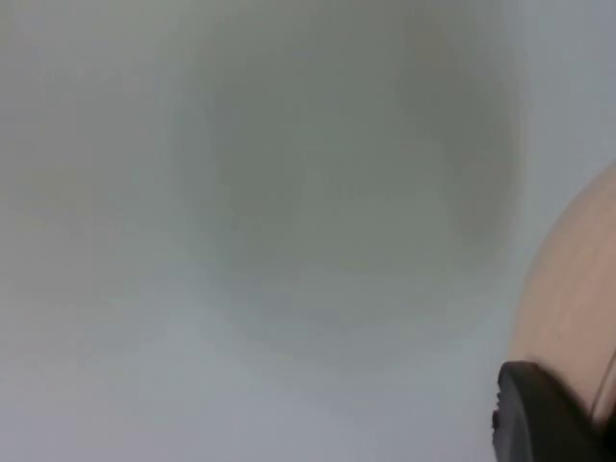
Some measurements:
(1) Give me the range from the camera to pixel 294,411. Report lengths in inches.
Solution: 9.2 inches.
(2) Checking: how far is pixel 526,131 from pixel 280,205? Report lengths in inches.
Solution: 4.5 inches.
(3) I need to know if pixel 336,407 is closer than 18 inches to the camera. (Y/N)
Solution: Y.
